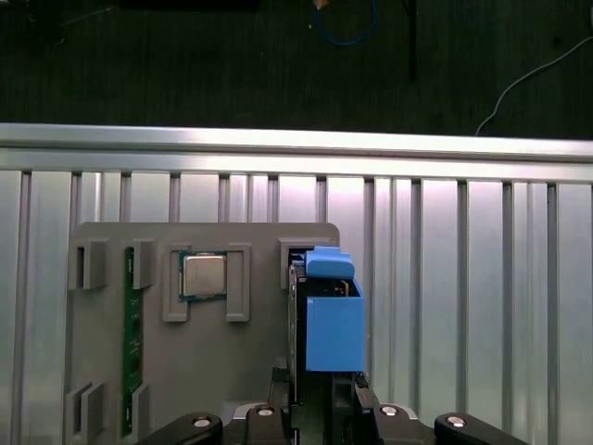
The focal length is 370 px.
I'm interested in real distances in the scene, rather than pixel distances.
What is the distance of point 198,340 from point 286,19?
1.113 metres

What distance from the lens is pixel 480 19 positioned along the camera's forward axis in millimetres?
1169

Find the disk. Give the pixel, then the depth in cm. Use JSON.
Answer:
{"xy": [331, 324], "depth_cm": 12.6}

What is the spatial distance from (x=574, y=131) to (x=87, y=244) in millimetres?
1416

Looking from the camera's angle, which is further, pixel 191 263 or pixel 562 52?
pixel 562 52

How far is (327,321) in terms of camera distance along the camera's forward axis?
126mm

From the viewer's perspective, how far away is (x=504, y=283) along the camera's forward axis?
309 mm

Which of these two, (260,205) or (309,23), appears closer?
(260,205)

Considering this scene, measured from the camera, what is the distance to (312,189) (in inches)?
11.94

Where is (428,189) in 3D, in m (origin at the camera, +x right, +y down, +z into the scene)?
(0.111, -0.031, 0.308)

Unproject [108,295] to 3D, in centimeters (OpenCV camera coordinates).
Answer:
(-14.7, 5.3, 28.5)

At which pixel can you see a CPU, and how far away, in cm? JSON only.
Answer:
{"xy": [202, 275], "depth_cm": 28.0}

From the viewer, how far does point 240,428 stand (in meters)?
0.105

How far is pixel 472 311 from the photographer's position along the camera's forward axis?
0.306 m

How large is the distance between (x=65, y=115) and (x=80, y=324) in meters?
1.034

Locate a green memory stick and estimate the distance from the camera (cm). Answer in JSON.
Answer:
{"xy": [132, 334], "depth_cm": 27.0}

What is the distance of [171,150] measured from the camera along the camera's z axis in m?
0.301

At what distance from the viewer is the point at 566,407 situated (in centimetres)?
30.6

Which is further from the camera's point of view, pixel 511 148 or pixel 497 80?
pixel 497 80

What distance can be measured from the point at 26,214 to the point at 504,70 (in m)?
1.336
